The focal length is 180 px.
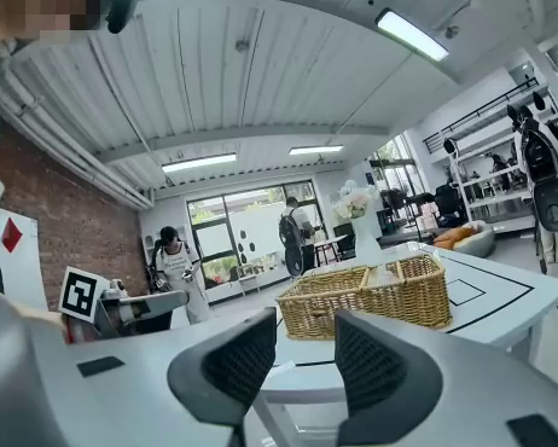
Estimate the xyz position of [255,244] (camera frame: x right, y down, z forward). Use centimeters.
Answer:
(-61.4, 54.9, 471.5)

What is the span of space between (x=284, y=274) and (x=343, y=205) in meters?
4.163

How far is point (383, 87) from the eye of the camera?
2.250 metres

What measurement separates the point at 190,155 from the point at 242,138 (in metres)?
1.132

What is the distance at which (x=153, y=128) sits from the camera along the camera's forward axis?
7.249 ft

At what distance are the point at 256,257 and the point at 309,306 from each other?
4.443 metres

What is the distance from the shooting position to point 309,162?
4.927 metres

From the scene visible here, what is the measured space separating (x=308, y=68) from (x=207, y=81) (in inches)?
48.95

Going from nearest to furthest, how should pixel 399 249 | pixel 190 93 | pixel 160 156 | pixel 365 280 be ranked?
pixel 365 280 → pixel 399 249 → pixel 190 93 → pixel 160 156

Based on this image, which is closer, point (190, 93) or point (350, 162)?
point (190, 93)

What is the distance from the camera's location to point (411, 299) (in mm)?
230

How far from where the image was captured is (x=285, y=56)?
162.4 centimetres

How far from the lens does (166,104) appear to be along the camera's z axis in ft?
6.201

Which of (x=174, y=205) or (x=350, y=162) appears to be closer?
(x=174, y=205)

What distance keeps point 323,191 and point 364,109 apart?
7.689ft

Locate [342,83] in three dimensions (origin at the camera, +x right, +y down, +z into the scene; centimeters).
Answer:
(88.0, -205.4, 215.9)

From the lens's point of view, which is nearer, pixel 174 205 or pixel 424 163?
pixel 174 205

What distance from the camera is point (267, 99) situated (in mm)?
2295

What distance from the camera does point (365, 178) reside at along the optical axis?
16.254 feet

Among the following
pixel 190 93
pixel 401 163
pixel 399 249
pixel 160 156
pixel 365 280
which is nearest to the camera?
pixel 365 280

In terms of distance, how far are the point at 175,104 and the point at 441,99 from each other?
4489 millimetres

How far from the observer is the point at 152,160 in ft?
9.466

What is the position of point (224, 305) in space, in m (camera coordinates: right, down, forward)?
(-1.232, 1.785, 3.797)
